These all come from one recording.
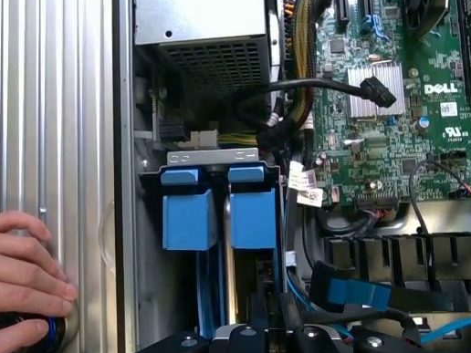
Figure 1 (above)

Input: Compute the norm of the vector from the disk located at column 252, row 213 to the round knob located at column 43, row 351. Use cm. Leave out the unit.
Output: 26.1
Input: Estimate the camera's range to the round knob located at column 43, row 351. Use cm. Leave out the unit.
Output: 31.3
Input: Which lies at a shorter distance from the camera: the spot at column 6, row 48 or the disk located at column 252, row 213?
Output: disk located at column 252, row 213
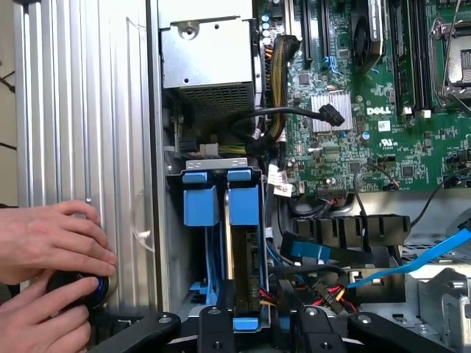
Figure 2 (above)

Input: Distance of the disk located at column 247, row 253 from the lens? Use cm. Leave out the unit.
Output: 20.9
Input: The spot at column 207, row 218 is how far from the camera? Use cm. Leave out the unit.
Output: 20.7
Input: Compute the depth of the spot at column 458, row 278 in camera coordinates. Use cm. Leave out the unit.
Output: 19.2
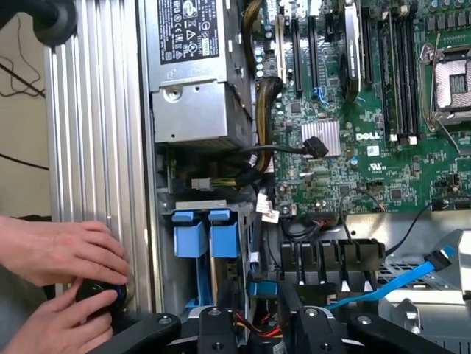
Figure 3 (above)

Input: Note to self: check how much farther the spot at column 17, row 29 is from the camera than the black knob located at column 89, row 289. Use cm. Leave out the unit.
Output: 108.6
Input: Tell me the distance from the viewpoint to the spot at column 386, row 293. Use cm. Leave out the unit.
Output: 23.3
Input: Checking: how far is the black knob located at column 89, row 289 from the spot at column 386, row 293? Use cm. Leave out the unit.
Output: 35.4
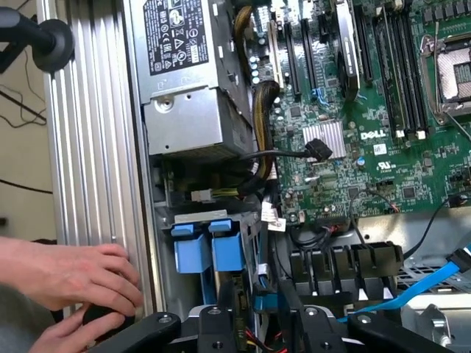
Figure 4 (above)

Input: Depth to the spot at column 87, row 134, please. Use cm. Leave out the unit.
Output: 44.8
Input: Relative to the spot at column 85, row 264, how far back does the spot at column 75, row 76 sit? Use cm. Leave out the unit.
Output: 8.9
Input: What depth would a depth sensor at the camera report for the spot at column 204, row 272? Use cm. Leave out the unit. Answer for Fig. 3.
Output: 27.1
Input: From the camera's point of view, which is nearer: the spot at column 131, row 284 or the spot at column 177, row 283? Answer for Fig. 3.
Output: spot at column 177, row 283
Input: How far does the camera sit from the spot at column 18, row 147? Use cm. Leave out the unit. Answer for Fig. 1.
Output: 36.2
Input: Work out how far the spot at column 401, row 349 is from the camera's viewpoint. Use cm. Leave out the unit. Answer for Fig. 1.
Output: 9.6
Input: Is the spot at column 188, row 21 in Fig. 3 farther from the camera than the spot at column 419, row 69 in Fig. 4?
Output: No.
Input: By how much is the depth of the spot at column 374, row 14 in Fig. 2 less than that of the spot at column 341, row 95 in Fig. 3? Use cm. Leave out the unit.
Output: 6.1
